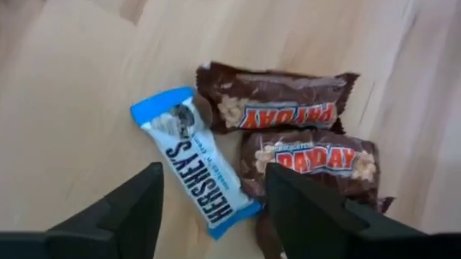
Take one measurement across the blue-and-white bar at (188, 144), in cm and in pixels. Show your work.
Actual size: about 8.3 cm
Endpoints: (156, 94), (238, 222)
Apparent size = sqrt((238 - 156)^2 + (222 - 94)^2) = 152 px
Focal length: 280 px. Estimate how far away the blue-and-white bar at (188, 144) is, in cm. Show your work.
Depth = focal length * actual size / apparent size = 280 * 8.3 / 152 = 15.3 cm
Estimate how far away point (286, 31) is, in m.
0.173
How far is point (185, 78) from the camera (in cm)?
15.4
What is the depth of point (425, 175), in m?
0.216
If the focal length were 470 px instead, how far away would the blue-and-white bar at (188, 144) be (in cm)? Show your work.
Depth = focal length * actual size / apparent size = 470 * 8.3 / 152 = 25.7 cm
